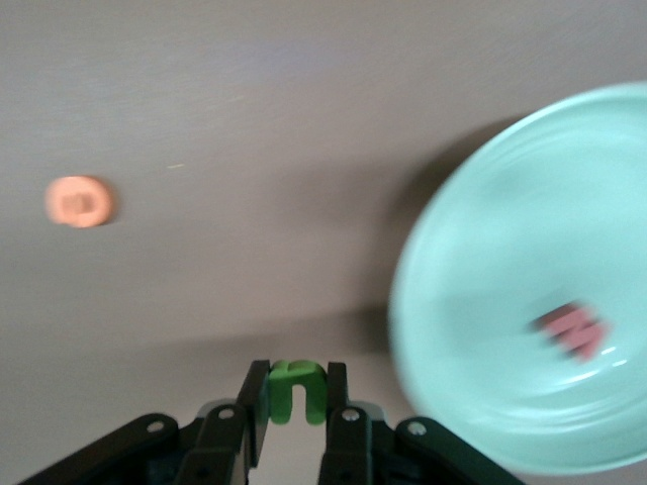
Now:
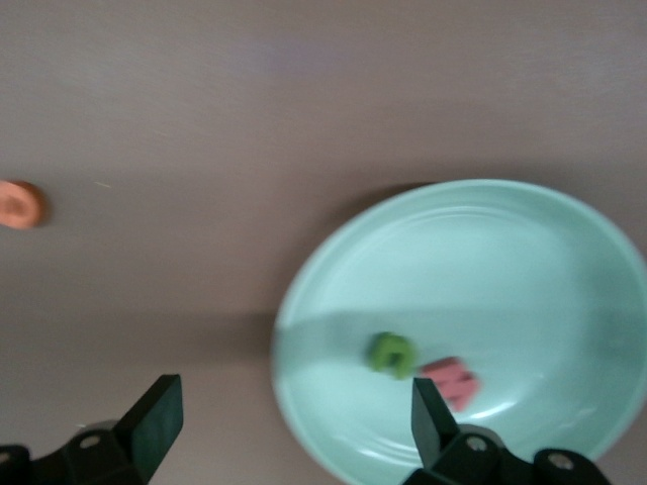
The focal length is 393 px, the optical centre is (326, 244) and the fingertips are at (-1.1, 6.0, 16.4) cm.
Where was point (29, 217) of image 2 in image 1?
[100, 212]
